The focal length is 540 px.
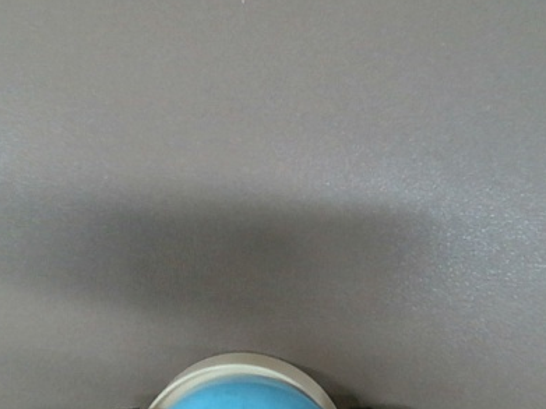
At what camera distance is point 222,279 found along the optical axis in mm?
163

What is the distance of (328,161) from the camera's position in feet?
0.529

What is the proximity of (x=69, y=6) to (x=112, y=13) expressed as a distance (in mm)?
15

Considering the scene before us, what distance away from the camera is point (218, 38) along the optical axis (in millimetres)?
169

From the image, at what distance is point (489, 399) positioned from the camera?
0.492 ft

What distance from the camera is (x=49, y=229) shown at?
171mm

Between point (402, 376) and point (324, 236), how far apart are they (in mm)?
47

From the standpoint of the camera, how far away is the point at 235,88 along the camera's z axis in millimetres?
167

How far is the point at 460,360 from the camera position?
15.2 centimetres

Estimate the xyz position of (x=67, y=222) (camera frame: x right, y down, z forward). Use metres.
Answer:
(-0.065, 0.006, 0.171)

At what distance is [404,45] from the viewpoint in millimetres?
161

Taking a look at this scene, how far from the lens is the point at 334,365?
15.7cm

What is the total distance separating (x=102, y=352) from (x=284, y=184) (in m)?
0.077

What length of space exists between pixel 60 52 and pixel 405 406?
0.501 feet

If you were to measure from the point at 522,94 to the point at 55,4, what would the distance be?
0.481 feet

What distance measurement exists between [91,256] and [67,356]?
0.033 m

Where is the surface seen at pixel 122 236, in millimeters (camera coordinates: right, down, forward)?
(-47, 10, 168)

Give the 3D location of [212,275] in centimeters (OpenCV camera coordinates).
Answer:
(-1.8, 2.2, 16.3)
